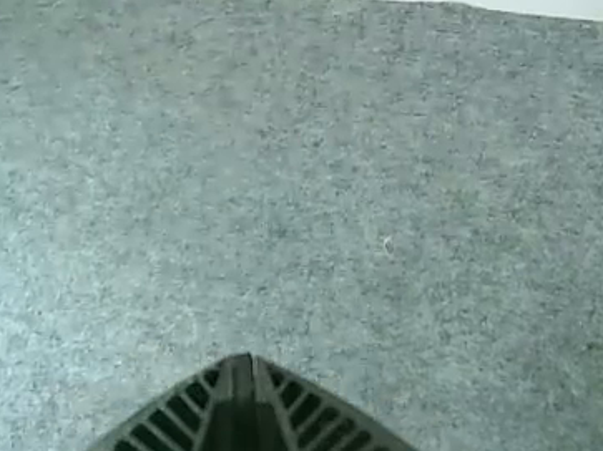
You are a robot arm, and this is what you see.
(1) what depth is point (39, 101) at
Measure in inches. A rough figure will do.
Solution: 20
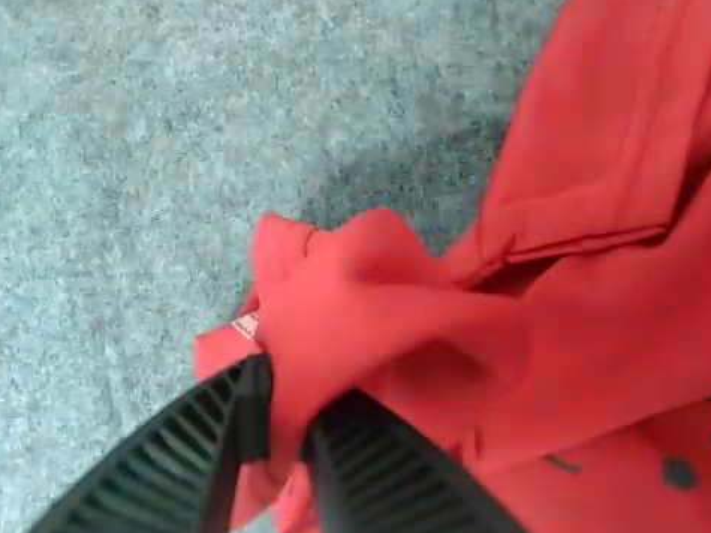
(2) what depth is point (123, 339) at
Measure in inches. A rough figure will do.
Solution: 9
